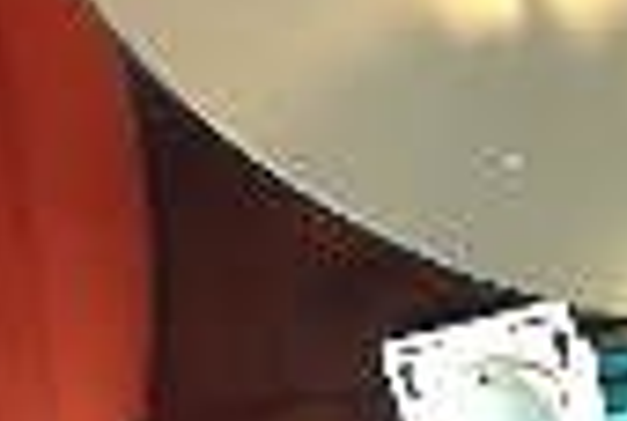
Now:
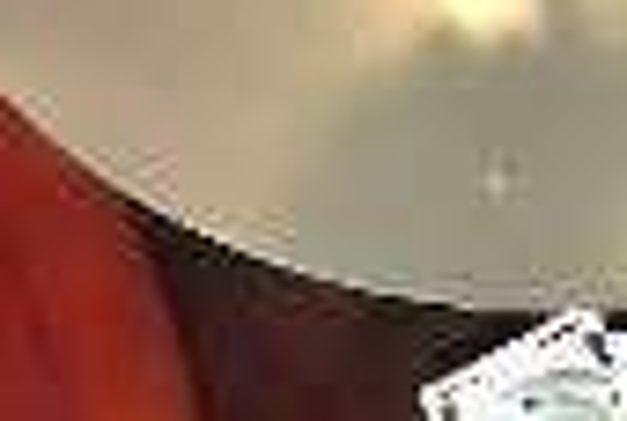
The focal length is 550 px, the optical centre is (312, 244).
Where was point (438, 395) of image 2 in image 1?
[399, 350]
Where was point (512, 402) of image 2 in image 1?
[467, 375]
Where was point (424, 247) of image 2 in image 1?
[424, 201]
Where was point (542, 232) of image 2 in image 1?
[539, 220]
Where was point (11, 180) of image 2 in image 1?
[31, 55]
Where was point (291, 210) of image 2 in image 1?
[309, 134]
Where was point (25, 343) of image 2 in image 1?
[6, 215]
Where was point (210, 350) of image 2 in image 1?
[180, 270]
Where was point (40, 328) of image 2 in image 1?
[24, 205]
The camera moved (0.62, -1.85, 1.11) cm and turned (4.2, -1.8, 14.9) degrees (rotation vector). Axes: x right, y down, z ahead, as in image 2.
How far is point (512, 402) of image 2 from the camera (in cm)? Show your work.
Same point in image 1: (467, 375)
Lens distortion: too large to triangulate
Depth by eye ≈ 33.3 cm
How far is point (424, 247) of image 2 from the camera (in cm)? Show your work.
Same point in image 1: (424, 201)
Lens distortion: small
Without the rotation = (424, 201) rotated by (-4.2, 1.8, -14.9) degrees = (432, 211)
Disparity in y = 211 - 247 = -36 px
Pixels from centre = 211 - 244 = -33 px
Depth = (focal length · move down - pixels from centre · move ahead) / disparity = (550 · (-1.85) - (-33) · 1.11) / (-36) = (-1017.5 - (-36.63)) / (-36) = -980.87 / (-36) = 27.2 cm
